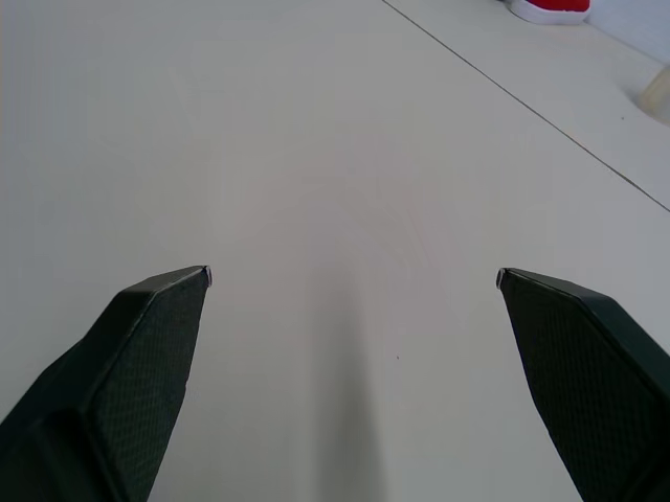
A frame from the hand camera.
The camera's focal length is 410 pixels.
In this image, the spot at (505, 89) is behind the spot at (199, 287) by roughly 26.6 cm.
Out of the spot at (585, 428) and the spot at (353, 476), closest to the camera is the spot at (585, 428).
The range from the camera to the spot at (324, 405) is 14.2 cm.
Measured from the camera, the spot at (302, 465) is 12.6 cm away.
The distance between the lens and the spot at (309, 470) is 12.6 cm.
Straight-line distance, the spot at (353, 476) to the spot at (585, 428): 8.2 cm.
